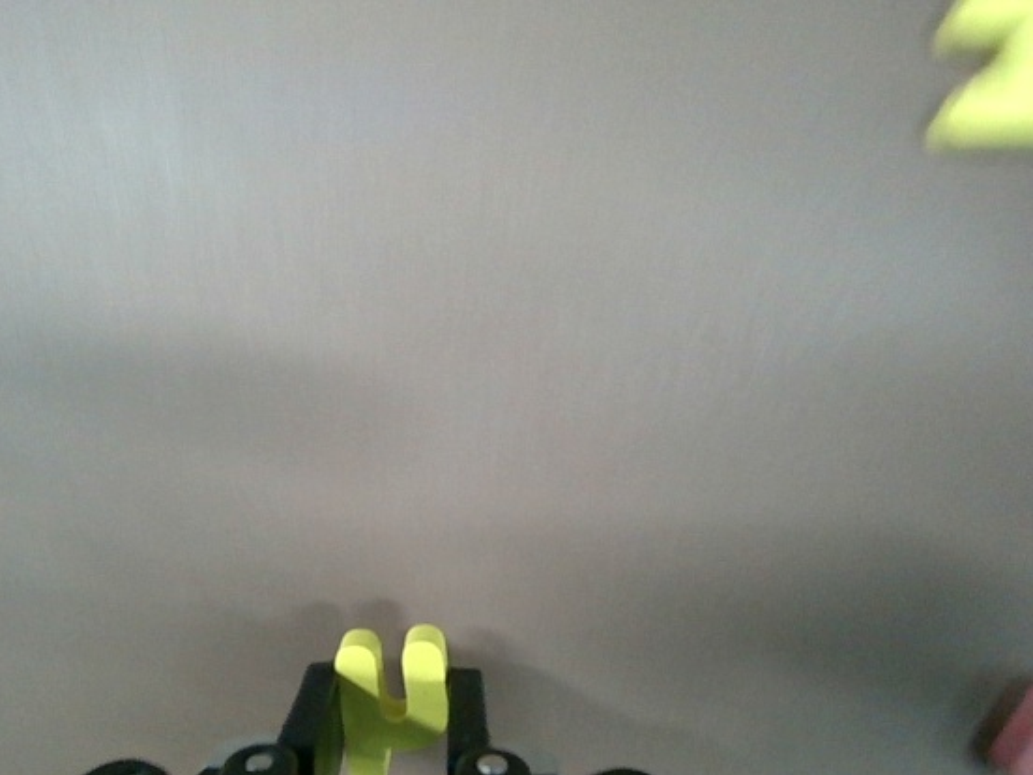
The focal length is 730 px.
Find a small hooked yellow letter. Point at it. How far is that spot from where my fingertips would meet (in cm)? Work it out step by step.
Where the fingertips would meet: pixel (394, 731), depth ~ 16.4 cm
Small hooked yellow letter: pixel (382, 721), depth ~ 15.1 cm
Ahead = object depth - fingertip depth = 15.1 - 16.4 = -1.3 cm
Right of the fingertips ~ -0.2 cm
Down from the fingertips ~ -0.7 cm
Straight-line distance = sqrt(ahead**2 + right**2 + down**2) = sqrt((-1.3)**2 + (-0.2)**2 + (-0.7)**2) = 1.5 cm
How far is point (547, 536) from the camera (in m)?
0.174
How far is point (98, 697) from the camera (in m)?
0.184
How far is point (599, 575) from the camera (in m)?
0.175
